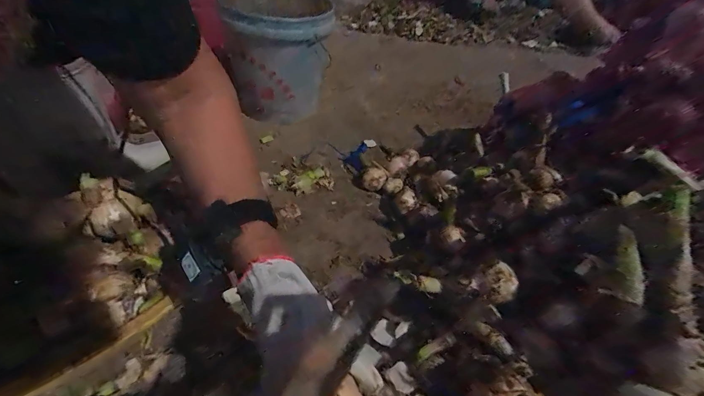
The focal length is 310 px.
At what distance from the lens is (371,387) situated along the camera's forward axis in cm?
20.7

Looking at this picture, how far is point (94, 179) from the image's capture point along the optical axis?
35.9cm

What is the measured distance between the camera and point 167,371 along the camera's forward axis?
0.369 metres

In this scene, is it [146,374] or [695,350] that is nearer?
[695,350]

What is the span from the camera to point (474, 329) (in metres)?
0.344

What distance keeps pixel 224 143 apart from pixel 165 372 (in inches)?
11.57

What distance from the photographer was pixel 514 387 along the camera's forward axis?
274 millimetres

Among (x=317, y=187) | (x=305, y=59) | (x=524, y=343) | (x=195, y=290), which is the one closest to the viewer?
(x=524, y=343)

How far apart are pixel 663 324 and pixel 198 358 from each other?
463mm

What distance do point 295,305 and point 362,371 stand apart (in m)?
0.065

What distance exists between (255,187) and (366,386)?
0.595ft

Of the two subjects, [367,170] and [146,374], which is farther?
[367,170]

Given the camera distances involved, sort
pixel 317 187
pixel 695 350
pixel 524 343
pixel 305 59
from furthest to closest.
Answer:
pixel 305 59 > pixel 317 187 > pixel 524 343 > pixel 695 350

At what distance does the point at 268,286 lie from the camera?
224 mm

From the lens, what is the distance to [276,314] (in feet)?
0.681

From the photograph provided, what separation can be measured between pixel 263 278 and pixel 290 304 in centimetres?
2.9

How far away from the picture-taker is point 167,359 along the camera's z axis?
37.5 cm

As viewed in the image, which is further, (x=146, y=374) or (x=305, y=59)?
(x=305, y=59)

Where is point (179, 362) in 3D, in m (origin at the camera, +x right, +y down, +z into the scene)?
(-0.209, 0.200, 0.376)

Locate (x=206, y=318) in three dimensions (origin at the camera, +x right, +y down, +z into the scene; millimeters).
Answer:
(-189, 157, 402)

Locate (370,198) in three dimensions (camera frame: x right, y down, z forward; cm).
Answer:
(3.9, 0.0, 63.9)

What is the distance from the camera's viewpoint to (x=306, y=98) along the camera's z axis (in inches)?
30.57

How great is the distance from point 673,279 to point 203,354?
467mm
